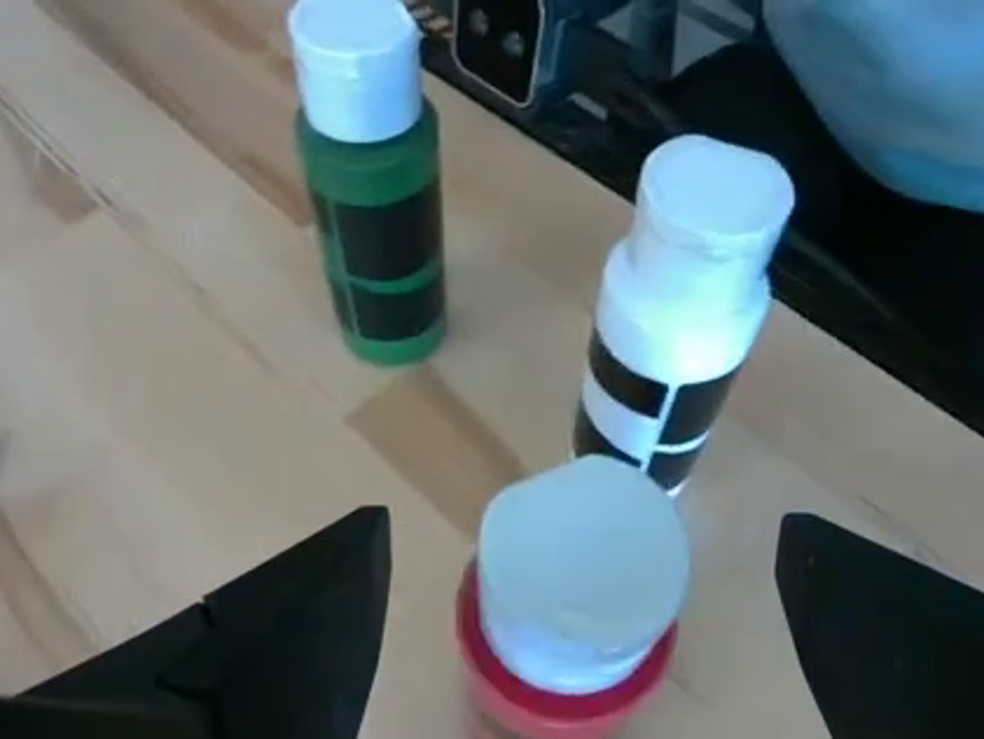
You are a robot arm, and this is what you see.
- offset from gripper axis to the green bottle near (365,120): left 44 millimetres, then up 62 millimetres
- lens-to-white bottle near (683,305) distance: 140 millimetres
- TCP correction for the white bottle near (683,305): right 19 millimetres, then up 29 millimetres
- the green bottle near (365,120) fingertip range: 108 millimetres
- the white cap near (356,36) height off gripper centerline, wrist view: up 77 millimetres
